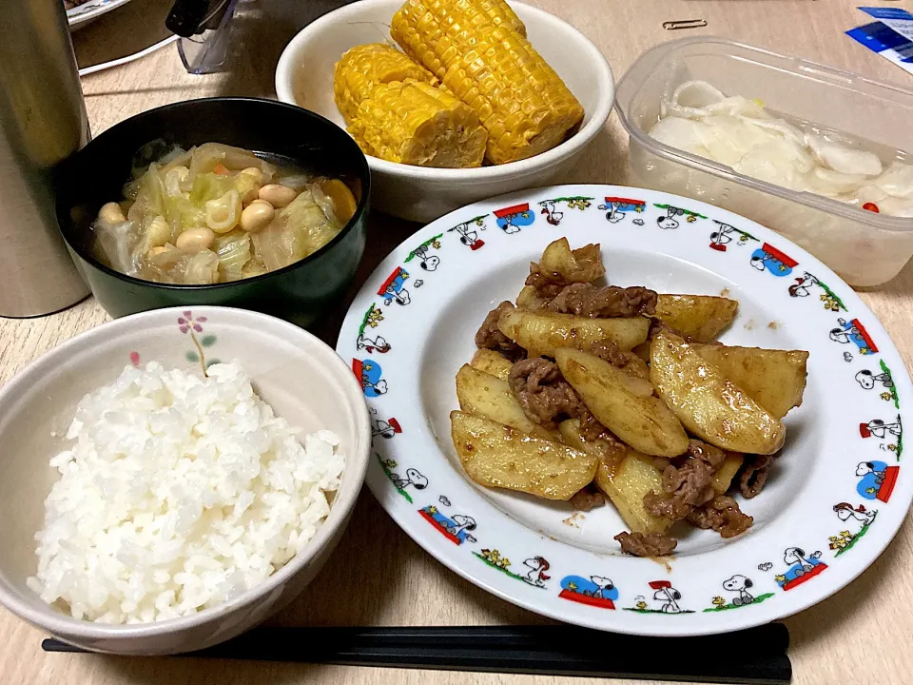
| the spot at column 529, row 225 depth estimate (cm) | 45.8 |
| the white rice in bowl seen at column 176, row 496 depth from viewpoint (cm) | 33.9 |
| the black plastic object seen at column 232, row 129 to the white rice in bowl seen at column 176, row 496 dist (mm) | 179 |
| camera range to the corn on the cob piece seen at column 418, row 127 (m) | 0.445 |
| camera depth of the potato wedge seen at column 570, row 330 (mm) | 403 |
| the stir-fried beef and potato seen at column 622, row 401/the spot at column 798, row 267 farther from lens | spot at column 798, row 267 |
